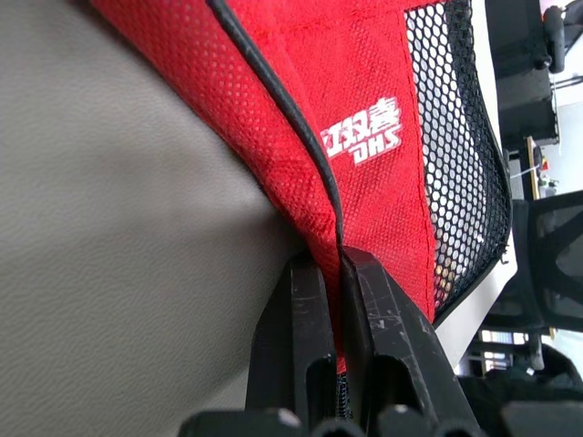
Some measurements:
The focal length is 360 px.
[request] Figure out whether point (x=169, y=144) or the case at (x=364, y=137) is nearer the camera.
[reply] Of the case at (x=364, y=137) and point (x=169, y=144), the shallower in depth is point (x=169, y=144).
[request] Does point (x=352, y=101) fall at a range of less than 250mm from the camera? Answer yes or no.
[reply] yes
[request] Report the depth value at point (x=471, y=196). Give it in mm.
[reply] The camera sees point (x=471, y=196) at a depth of 168mm.
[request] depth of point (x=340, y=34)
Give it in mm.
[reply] Point (x=340, y=34) has a depth from the camera of 99mm.
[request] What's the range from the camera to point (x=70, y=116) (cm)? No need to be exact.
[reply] The estimated depth of point (x=70, y=116) from the camera is 6cm.
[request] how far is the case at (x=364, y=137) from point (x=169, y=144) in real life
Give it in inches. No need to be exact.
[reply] The straight-line distance between point (x=169, y=144) and the case at (x=364, y=137) is 2in.
